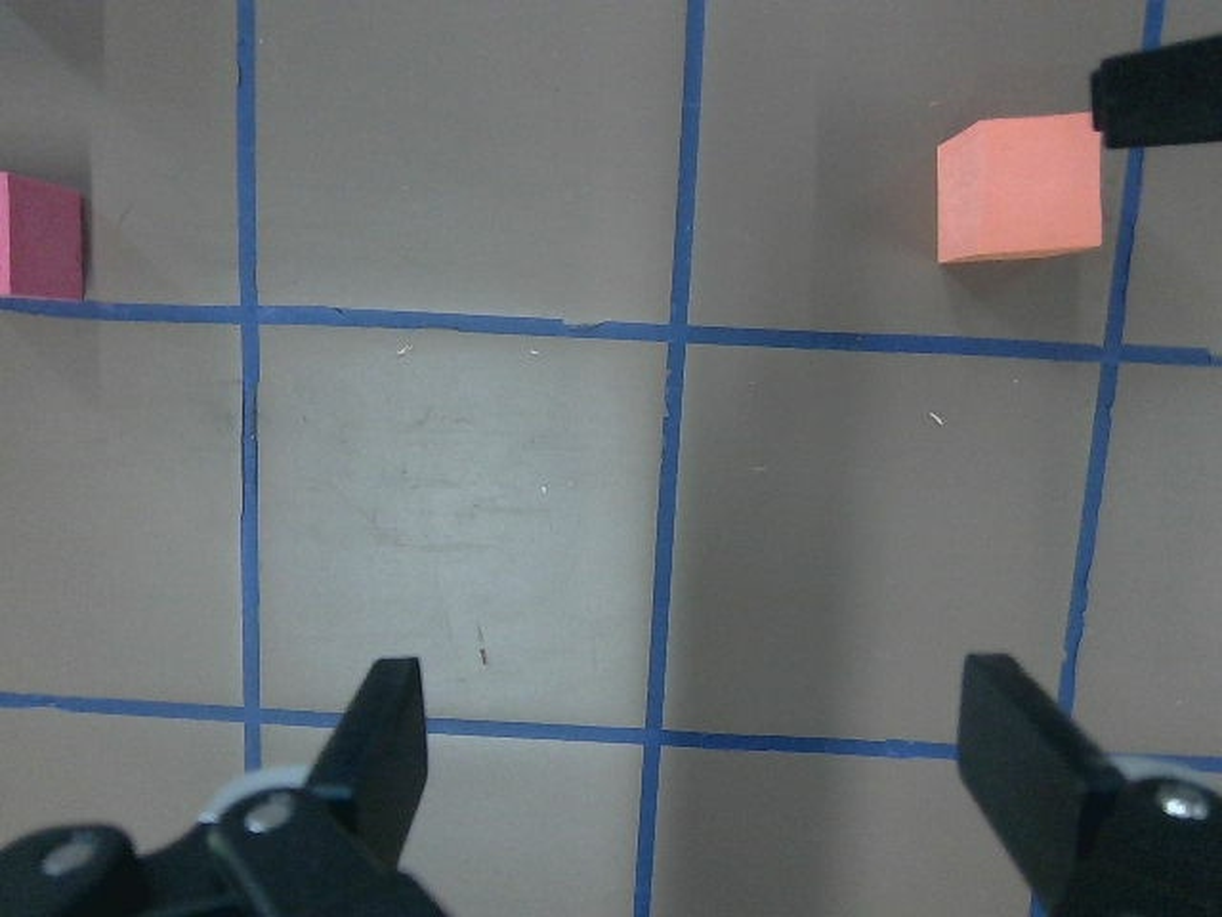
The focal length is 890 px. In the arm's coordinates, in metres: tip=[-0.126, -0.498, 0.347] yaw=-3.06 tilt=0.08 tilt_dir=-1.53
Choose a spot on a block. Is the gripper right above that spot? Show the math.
Block: pixel (1020, 195)
Going straight down, the gripper lands at: (660, 449)
Offset right in the picture ≈ 0.173 m
Offset up in the picture ≈ 0.125 m
Picture right, in the arm's axes = (cos(yaw), sin(yaw)) = (cos(-3.06), sin(-3.06)) = (-0.997, -0.082)
Picture up, in the arm's axes = (-sin(yaw), cos(yaw)) = (0.082, -0.997)
Move = offset right × picture right + offset up × picture up = 0.173 × (-0.997, -0.082) + 0.125 × (0.082, -0.997) = (-0.162, -0.139) m
New position = tip + move = (-0.126, -0.498) + (-0.162, -0.139) = (-0.288, -0.637) m
Length of the move = √((-0.162)² + (-0.139)²) = 0.213 m
Lined up (within 0.02 m)? 0.213 ≥ 0.02, so no
